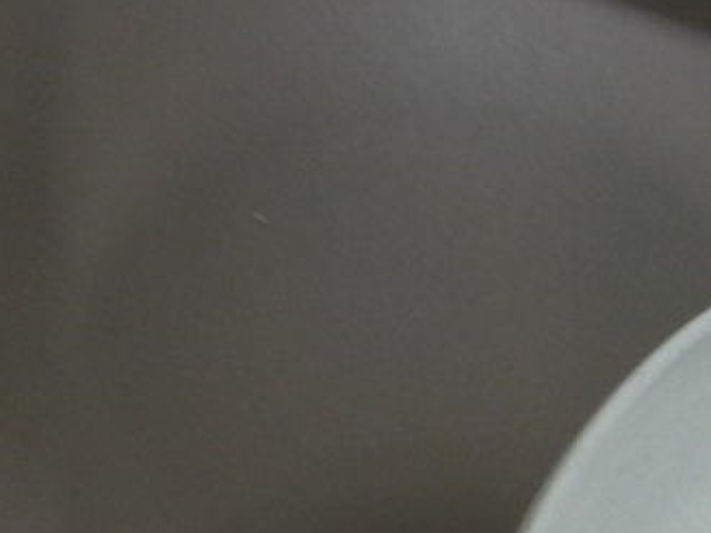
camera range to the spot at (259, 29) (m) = 0.265
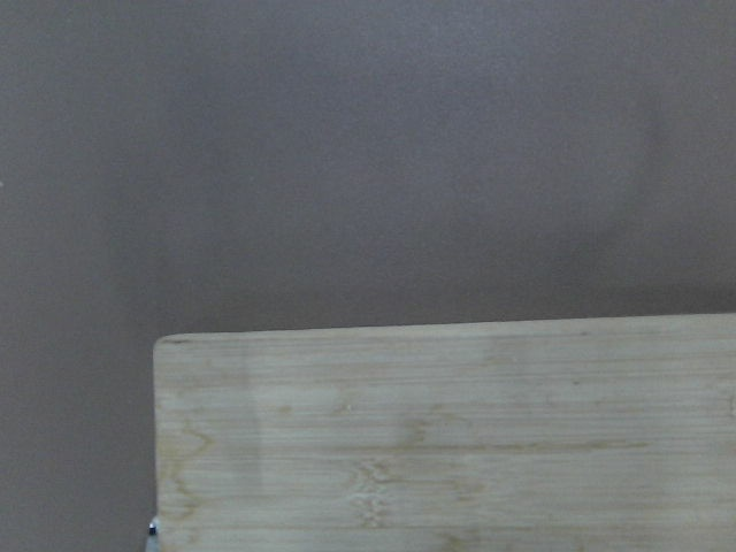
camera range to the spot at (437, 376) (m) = 0.180
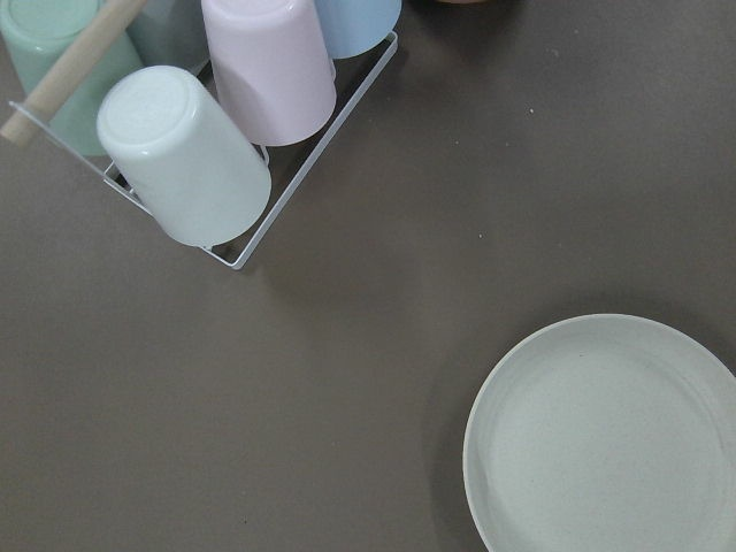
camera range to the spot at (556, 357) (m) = 0.378
